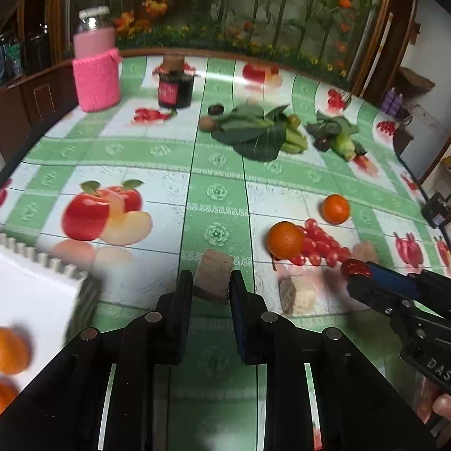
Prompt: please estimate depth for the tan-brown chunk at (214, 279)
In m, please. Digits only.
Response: 0.106

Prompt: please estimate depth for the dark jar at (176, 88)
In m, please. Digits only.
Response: 0.278

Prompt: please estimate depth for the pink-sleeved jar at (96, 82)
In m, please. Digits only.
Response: 0.242

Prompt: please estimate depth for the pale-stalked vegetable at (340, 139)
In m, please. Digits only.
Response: 0.290

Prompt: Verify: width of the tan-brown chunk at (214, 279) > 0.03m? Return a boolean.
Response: False

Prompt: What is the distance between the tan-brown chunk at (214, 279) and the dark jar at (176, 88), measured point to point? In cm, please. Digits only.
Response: 29.9

